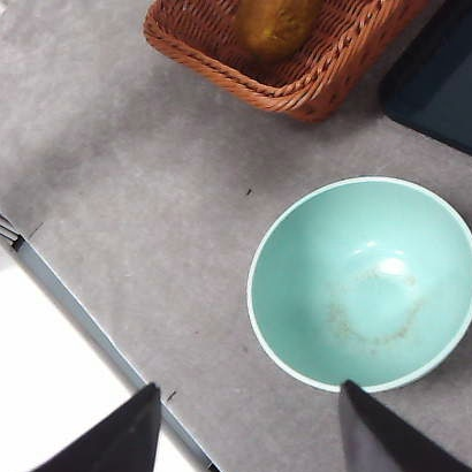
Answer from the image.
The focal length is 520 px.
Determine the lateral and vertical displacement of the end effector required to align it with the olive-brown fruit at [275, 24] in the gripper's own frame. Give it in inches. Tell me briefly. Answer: The offset is 1 inch right and 4 inches up.
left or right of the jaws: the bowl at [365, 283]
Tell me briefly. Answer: For the bowl at [365, 283], it's right.
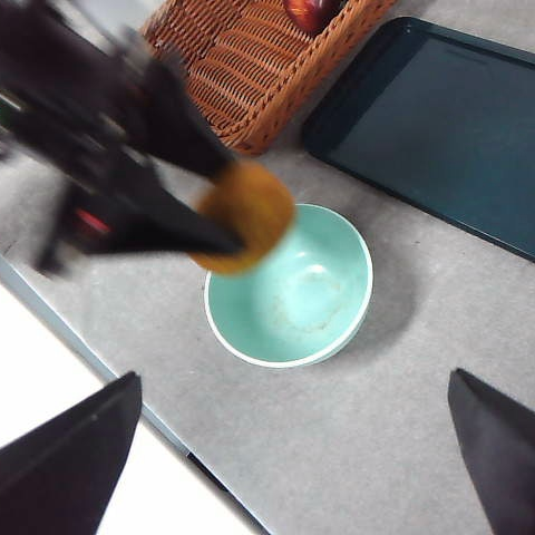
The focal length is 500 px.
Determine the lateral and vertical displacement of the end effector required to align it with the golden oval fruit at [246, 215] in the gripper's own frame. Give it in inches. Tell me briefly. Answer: The offset is 1 inch left and 0 inches up.
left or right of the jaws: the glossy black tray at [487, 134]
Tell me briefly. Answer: For the glossy black tray at [487, 134], it's right.
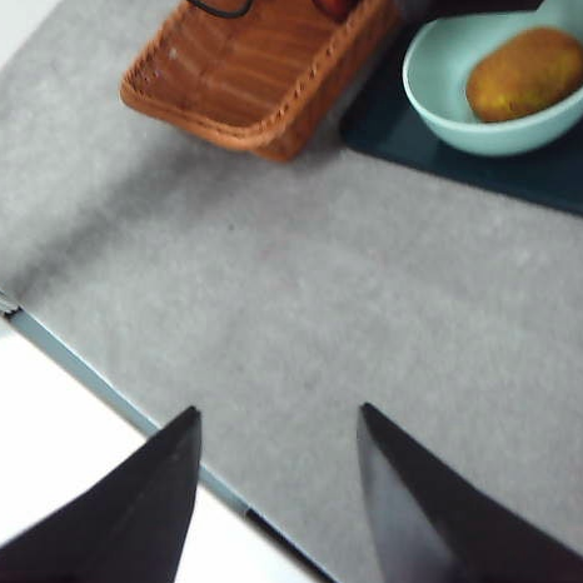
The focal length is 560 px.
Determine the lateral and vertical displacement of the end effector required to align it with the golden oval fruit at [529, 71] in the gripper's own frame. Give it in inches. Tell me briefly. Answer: The offset is 6 inches right and 3 inches up.
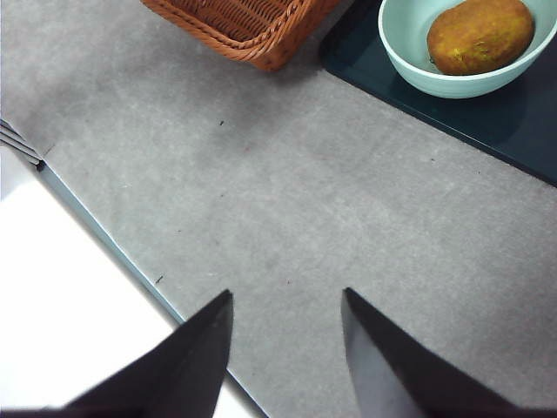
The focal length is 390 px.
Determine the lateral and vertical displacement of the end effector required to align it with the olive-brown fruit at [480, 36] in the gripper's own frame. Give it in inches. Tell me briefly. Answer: The offset is 5 inches right and 3 inches up.
